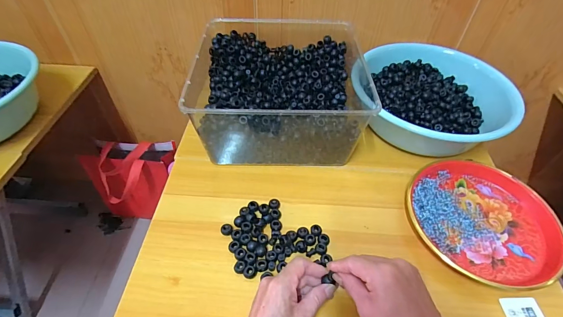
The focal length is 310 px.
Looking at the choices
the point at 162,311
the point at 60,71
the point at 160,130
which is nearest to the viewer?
the point at 162,311

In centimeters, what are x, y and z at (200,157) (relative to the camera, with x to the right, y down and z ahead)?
(-14.7, -0.2, 55.9)

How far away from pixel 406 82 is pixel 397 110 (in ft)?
0.234

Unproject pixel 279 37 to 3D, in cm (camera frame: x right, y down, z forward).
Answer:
(-0.5, -25.7, 65.3)

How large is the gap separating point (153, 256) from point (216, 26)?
429mm

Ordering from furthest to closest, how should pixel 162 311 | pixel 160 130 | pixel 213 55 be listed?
pixel 160 130 > pixel 213 55 > pixel 162 311

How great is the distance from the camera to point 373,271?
319mm

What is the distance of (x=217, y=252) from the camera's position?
1.453ft

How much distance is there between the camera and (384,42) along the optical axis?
0.640 meters

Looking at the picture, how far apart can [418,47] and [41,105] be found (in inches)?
30.13

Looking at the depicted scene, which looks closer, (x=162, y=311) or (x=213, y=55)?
(x=162, y=311)

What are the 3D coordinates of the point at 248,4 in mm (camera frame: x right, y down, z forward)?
(-64, -302, 604)

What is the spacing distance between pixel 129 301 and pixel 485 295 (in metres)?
0.474

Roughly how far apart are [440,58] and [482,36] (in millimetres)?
91

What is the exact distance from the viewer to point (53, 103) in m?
0.622

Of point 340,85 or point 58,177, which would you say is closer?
point 340,85

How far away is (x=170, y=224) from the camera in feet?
1.545

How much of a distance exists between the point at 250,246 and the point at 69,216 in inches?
32.41

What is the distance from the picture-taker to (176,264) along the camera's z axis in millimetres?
435

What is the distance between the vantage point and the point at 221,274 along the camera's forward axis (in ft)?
1.393

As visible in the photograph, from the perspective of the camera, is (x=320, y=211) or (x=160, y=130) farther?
(x=160, y=130)

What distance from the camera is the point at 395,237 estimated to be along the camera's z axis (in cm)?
48.0

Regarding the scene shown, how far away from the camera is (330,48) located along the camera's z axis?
61.4 cm
